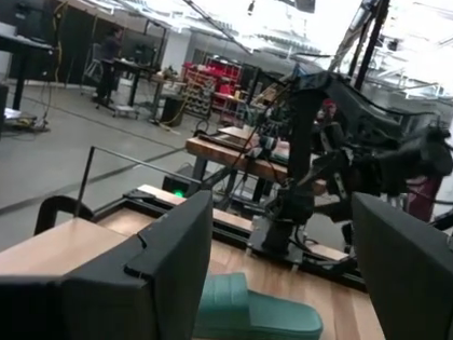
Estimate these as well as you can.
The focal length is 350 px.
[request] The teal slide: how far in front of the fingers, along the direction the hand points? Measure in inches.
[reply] around 11.3 inches
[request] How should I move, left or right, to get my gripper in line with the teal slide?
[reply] left
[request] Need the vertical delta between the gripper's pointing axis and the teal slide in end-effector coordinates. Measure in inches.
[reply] down 13.1 inches
